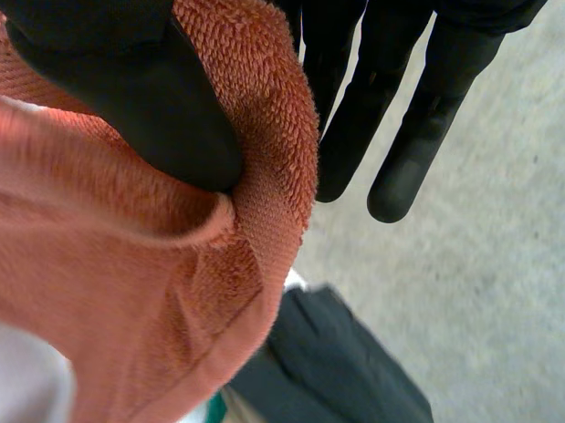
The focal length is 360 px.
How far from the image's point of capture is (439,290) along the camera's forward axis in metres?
0.694

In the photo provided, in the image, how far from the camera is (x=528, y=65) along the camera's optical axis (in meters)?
0.572

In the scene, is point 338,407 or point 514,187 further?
point 514,187

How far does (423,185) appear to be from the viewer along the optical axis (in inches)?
25.76

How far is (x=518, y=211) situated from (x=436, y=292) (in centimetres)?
20.6

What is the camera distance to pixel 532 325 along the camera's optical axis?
664 mm

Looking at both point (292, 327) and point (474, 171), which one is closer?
point (292, 327)

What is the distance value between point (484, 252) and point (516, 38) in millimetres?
360

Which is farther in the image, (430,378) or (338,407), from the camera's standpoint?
(430,378)

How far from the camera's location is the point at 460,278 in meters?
0.678

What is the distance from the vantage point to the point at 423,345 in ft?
2.389

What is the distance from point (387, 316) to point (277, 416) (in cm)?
48.9

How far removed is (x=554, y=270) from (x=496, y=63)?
0.373 metres

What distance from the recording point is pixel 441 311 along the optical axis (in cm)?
70.3

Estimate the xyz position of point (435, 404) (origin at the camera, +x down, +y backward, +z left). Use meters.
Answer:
(0.404, -0.750, -0.321)

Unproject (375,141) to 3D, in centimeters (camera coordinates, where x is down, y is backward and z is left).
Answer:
(-12.8, -66.0, -17.0)

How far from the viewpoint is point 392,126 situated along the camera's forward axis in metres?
0.646
